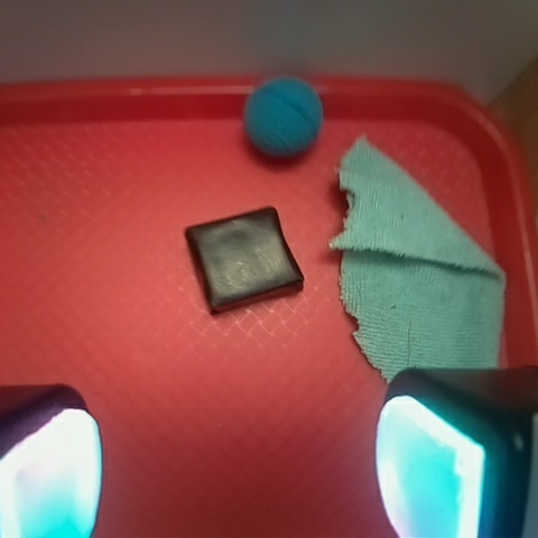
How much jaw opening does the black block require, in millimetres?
45

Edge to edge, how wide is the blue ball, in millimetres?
42

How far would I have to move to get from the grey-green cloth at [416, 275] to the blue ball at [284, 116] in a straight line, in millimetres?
108

